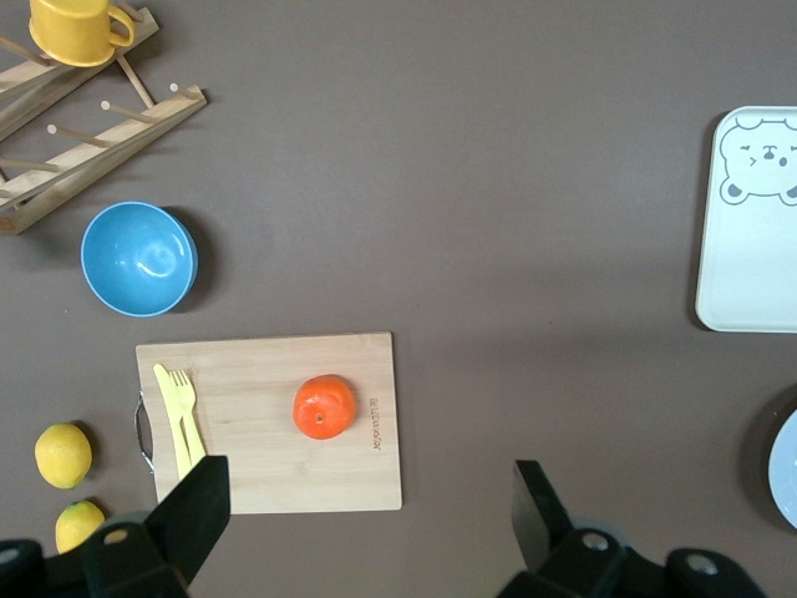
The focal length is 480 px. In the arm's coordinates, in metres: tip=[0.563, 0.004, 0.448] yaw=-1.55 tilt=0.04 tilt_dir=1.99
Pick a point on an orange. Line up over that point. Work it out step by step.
Orange: at (325, 405)
Going straight down, the gripper lands at: (407, 316)
Error right in the picture: about -0.096 m
Error up in the picture: about -0.094 m
Picture right, in the arm's axes = (cos(yaw), sin(yaw)) = (cos(-1.55), sin(-1.55)) = (0.021, -1.000)
Picture up, in the arm's axes = (-sin(yaw), cos(yaw)) = (1.000, 0.021)
Move = error right * picture right + error up * picture up = -0.096 * (0.021, -1.000) + (-0.094) * (1.000, 0.021) = (-0.096, 0.094) m
Target = tip + move = (0.563, 0.004) + (-0.096, 0.094) = (0.467, 0.098) m
Length of the move = sqrt((-0.096)^2 + 0.094^2) = 0.134 m
Lined up before moving (within 0.02 m)? 0.134 >= 0.02, so no
